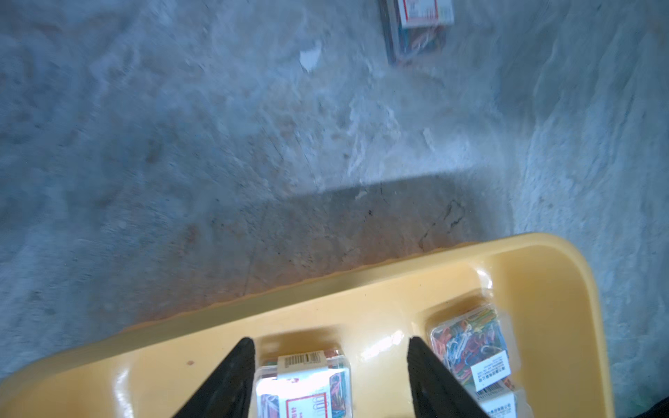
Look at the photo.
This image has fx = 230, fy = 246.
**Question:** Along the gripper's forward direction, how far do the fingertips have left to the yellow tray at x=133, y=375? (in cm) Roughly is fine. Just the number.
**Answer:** 4

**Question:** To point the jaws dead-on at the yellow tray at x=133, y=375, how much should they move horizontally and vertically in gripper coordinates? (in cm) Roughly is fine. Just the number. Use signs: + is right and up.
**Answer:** [-14, -8]

